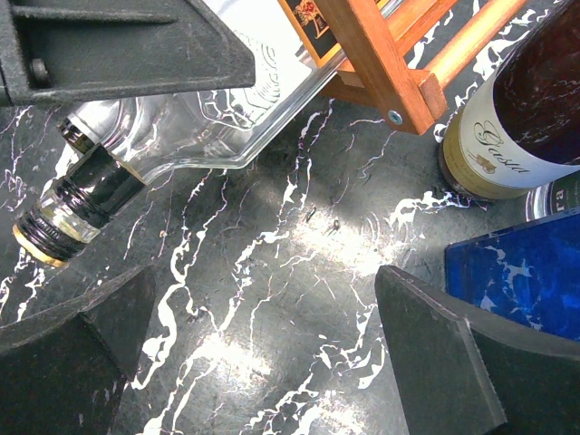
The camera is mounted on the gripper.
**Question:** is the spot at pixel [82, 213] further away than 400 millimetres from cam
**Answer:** no

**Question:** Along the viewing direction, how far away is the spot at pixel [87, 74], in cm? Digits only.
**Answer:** 12.1

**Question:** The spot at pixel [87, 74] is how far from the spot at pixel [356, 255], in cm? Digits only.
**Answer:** 23.4

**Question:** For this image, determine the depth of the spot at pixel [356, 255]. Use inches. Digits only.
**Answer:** 12.2

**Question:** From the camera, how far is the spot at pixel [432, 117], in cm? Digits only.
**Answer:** 16.5

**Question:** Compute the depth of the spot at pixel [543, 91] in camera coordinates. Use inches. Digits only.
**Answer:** 7.4

